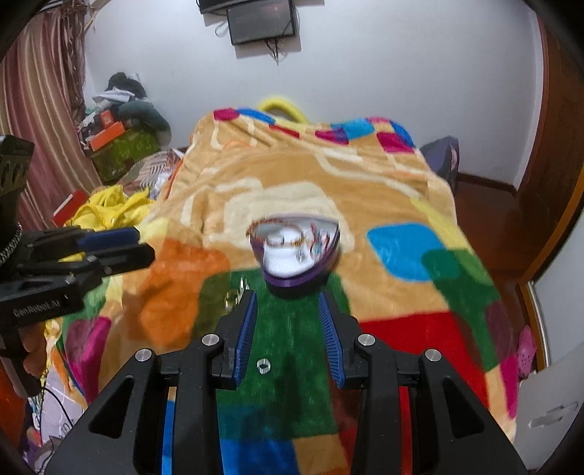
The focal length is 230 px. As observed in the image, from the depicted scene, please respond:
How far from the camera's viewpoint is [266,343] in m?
0.183

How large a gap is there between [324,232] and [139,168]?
4.022 feet

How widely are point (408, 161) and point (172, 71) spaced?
5.410ft

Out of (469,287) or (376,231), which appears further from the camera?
(376,231)

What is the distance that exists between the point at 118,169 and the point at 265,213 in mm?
1640

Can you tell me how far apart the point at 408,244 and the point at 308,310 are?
0.152 meters

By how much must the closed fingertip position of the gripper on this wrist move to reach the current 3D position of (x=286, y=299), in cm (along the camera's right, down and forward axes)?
(0.1, 2.0, 8.8)

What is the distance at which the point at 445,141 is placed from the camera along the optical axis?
1030 millimetres

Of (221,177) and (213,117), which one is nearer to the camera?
(221,177)

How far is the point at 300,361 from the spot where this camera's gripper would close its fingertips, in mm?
74

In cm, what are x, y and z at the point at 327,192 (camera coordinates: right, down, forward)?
(7.0, -7.9, 35.3)

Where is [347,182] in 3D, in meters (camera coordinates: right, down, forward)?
(0.106, -0.100, 0.363)

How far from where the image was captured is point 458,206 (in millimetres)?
1150

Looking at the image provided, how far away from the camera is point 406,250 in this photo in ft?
0.806

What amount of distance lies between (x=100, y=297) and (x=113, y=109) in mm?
1613

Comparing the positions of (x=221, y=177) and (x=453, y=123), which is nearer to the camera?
(x=221, y=177)

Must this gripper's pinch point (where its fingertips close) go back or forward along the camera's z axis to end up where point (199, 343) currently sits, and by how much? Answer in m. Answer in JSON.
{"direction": "back", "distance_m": 0.056}

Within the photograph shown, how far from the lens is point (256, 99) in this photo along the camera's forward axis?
1.273 meters

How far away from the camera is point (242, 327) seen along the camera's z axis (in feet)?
0.289

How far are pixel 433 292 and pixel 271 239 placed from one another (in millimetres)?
191

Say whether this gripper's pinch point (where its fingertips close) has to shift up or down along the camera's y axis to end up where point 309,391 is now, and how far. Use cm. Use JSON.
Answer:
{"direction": "down", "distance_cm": 8.0}

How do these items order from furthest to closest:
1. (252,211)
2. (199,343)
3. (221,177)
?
(221,177) → (252,211) → (199,343)

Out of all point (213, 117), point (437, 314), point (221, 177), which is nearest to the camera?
point (437, 314)

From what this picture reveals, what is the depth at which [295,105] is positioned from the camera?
126.2 cm

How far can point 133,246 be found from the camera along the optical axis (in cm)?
13.0

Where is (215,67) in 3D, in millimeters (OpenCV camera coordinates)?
(-457, -1155, 1119)

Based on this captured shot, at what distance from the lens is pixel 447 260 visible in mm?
227
